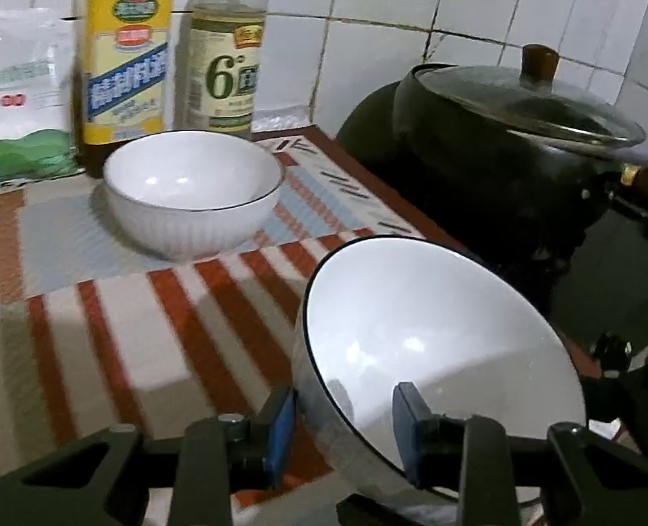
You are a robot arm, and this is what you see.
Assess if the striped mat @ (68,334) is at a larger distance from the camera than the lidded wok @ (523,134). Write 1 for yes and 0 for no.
0
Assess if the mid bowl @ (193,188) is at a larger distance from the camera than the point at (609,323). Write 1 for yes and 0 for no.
0
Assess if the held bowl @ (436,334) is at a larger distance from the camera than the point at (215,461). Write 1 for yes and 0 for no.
1
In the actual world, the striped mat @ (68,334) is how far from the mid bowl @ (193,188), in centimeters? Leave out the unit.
15.1
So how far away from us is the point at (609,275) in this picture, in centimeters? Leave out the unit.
52.0
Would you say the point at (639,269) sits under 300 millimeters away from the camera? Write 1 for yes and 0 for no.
0
